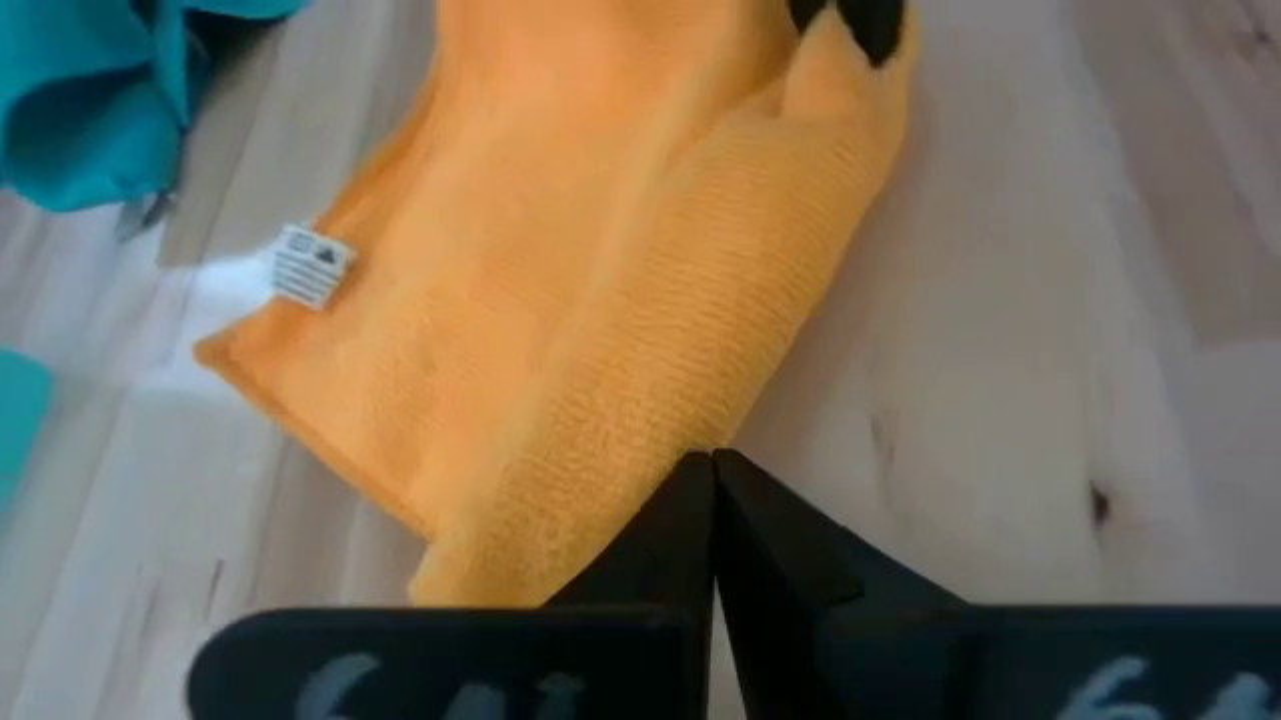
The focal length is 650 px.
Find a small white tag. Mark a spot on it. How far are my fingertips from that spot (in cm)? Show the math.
Where the fingertips would meet: pixel (706, 480), depth: about 11.0 cm
Small white tag: pixel (313, 259), depth: about 19.5 cm
Ahead = object depth - fingertip depth = 19.5 - 11.0 = 8.5 cm
Right of the fingertips: about -11.1 cm
Down from the fingertips: about -5.2 cm
Straight-line distance = sqrt(ahead^2 + right^2 + down^2) = sqrt(8.5^2 + (-11.1)^2 + (-5.2)^2) = 14.9 cm
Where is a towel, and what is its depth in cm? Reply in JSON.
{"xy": [597, 217], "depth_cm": 16.6}
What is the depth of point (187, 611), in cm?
18.1
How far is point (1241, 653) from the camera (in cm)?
3.4
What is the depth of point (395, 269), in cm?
18.9
